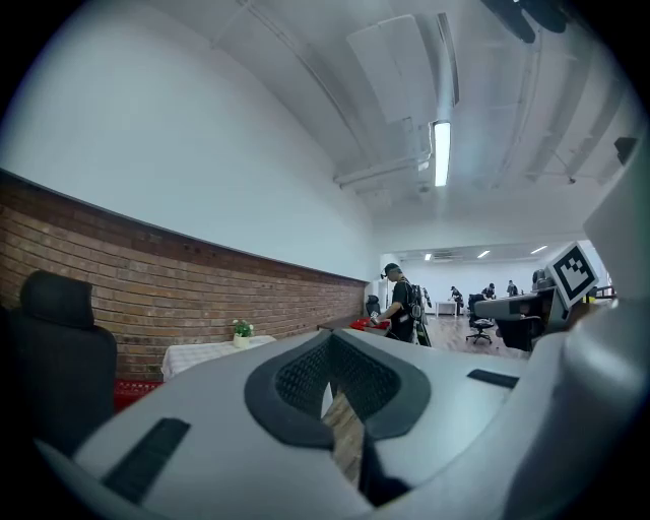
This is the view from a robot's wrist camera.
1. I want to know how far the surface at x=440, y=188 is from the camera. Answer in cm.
The surface at x=440, y=188 sits about 261.2 cm away.
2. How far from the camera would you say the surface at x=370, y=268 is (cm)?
It's about 333.7 cm away.
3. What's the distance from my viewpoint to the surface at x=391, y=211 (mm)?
3440 mm from the camera.
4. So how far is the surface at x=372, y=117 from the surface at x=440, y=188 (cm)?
Approximately 212.5 cm.
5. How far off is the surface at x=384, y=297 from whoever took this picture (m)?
About 3.893 m from the camera.
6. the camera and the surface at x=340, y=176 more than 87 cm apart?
Yes
